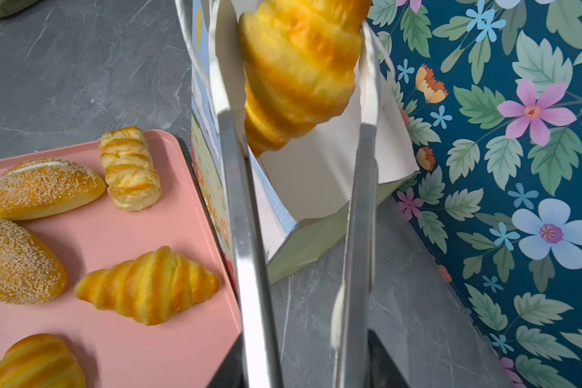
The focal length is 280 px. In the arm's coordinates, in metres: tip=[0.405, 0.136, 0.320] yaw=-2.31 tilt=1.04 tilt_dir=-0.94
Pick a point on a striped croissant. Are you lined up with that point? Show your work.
Striped croissant: at (36, 386)
Going straight down, the gripper lands at: (301, 343)
Offset right in the image: about -0.165 m
Offset up in the image: about -0.019 m
Image right, in the arm's axes = (cos(yaw), sin(yaw)) = (cos(-2.31), sin(-2.31)) = (-0.674, -0.739)
Image up, in the arm's axes = (-sin(yaw), cos(yaw)) = (0.739, -0.674)
Move = offset right * image right + offset up * image up = -0.165 * (-0.674, -0.739) + (-0.019) * (0.739, -0.674) = (0.097, 0.135) m
Target = tip + move = (0.405, 0.136) + (0.097, 0.135) = (0.502, 0.271) m
Distance to move = sqrt(0.097^2 + 0.135^2) = 0.166 m
Lined up (within 0.02 m)? 0.166 >= 0.02, so no
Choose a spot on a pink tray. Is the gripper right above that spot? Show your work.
Pink tray: at (151, 367)
Going straight down, the gripper lands at: (301, 343)
Offset right in the image: about -0.078 m
Offset up in the image: about -0.008 m
Image right, in the arm's axes = (cos(yaw), sin(yaw)) = (cos(-2.31), sin(-2.31)) = (-0.674, -0.739)
Image up, in the arm's axes = (-sin(yaw), cos(yaw)) = (0.739, -0.674)
Move = offset right * image right + offset up * image up = -0.078 * (-0.674, -0.739) + (-0.008) * (0.739, -0.674) = (0.047, 0.063) m
Target = tip + move = (0.405, 0.136) + (0.047, 0.063) = (0.452, 0.199) m
Distance to move = sqrt(0.047^2 + 0.063^2) = 0.079 m
Lined up (within 0.02 m)? 0.079 >= 0.02, so no
